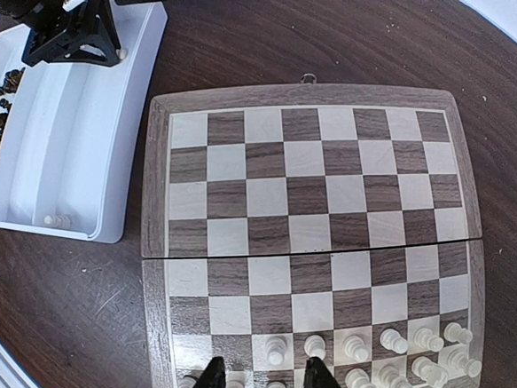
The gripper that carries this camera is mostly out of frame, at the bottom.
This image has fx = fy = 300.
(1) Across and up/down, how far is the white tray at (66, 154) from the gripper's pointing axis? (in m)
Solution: 0.204 m to the left, 0.034 m up
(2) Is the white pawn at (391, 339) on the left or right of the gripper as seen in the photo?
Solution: Right
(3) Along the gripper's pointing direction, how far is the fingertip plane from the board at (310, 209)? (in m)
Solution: 0.144 m
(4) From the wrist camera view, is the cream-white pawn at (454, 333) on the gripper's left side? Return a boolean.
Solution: False
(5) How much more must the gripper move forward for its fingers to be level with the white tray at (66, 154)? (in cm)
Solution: 20.2 cm
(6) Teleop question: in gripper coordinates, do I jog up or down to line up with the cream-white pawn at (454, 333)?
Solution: Down
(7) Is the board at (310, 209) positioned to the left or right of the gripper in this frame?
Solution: Right
